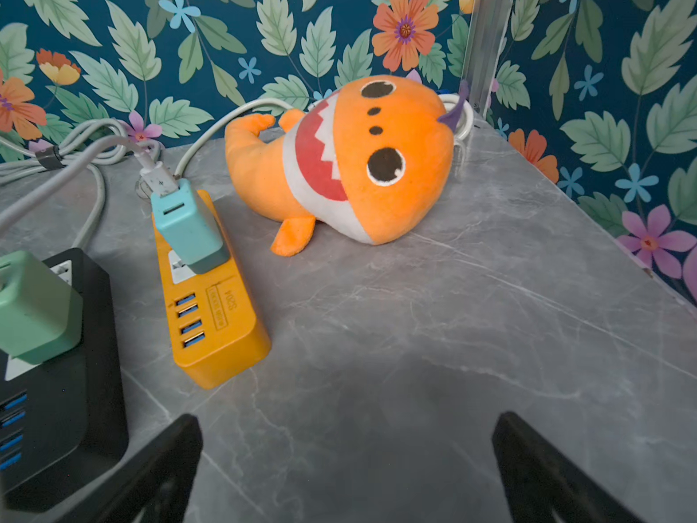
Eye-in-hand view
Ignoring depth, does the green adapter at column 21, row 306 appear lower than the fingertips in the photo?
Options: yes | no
no
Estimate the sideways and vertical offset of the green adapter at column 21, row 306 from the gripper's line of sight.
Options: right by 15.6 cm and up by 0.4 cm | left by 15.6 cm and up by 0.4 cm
left by 15.6 cm and up by 0.4 cm
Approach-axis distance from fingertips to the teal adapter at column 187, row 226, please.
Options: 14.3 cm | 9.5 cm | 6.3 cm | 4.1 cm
9.5 cm
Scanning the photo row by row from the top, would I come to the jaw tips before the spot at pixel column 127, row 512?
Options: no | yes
yes
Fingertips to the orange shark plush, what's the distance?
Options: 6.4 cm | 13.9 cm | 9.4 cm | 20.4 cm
13.9 cm
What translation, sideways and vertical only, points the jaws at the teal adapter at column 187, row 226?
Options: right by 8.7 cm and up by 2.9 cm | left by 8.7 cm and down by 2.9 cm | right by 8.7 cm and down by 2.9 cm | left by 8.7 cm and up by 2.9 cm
left by 8.7 cm and up by 2.9 cm
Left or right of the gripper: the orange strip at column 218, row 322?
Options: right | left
left
